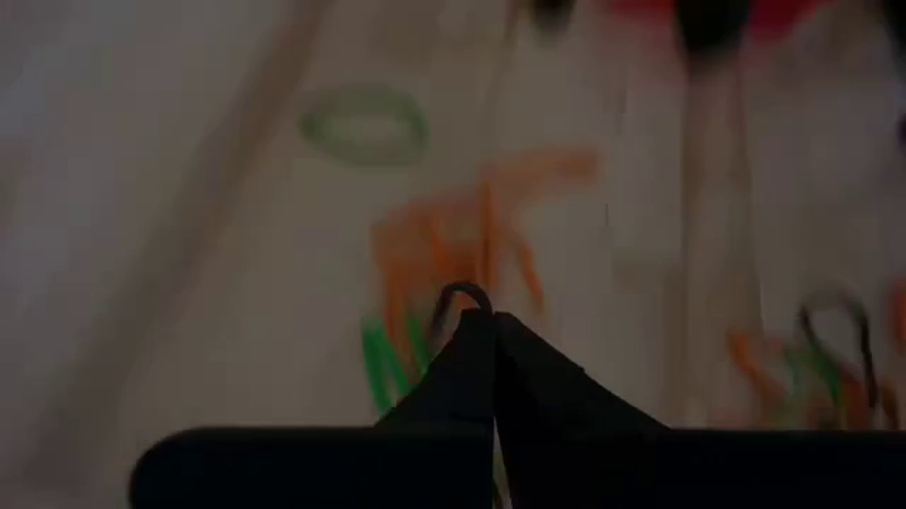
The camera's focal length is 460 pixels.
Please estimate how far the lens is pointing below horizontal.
Approx. 63 degrees.
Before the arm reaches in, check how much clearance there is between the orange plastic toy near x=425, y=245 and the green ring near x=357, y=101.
Approx. 0.9 in.
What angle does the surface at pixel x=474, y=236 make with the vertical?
Approx. 88 degrees.
